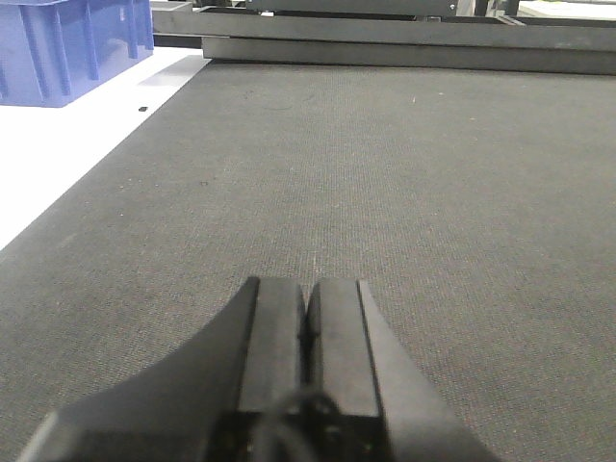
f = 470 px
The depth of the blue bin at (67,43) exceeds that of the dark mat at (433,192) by two hundred ninety-one millimetres.
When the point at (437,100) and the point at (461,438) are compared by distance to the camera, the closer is the point at (461,438).
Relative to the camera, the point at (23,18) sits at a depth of six hundred ninety millimetres.
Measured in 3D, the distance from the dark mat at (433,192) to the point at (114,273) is two hundred ninety-eight millimetres.
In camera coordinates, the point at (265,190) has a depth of four hundred sixty-eight millimetres.
